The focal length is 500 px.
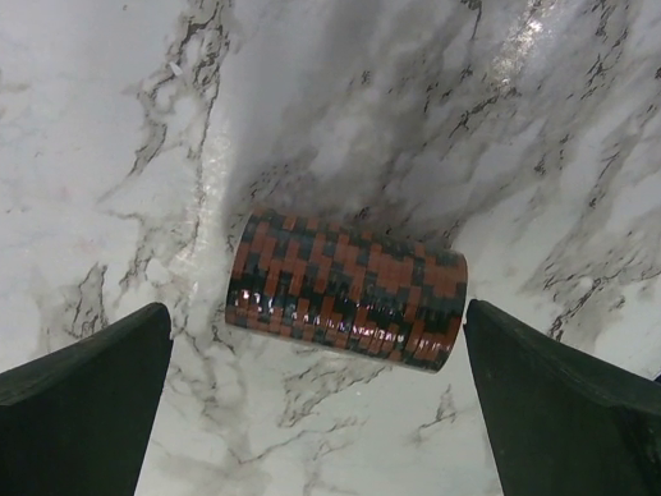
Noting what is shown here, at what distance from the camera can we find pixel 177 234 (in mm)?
179

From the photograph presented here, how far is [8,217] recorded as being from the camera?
0.180 metres

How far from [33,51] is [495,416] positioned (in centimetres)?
16.9

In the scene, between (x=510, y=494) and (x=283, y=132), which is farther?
(x=283, y=132)

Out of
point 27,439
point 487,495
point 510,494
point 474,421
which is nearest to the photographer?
point 27,439

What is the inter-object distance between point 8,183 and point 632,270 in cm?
22.0

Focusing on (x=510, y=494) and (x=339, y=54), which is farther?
(x=339, y=54)

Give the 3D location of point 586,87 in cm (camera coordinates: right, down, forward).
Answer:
(7.6, -4.8, 14.7)

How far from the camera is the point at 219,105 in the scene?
15.7 cm

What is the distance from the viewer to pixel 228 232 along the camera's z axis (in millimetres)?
177

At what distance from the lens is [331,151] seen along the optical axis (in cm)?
16.1

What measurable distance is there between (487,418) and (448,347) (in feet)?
0.076

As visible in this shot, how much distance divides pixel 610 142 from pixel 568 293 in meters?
0.055

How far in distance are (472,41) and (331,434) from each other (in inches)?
6.47

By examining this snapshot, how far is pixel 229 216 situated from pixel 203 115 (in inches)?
1.38

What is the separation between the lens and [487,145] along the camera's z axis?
0.157m

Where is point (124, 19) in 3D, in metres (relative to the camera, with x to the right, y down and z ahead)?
(-0.061, -0.067, 0.147)

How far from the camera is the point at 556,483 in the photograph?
3.44 inches

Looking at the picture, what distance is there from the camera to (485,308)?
0.134 meters

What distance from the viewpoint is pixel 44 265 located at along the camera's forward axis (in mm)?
188

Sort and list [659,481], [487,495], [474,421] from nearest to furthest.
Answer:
[659,481], [474,421], [487,495]

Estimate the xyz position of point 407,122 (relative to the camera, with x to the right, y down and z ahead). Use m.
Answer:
(0.024, -0.039, 0.155)
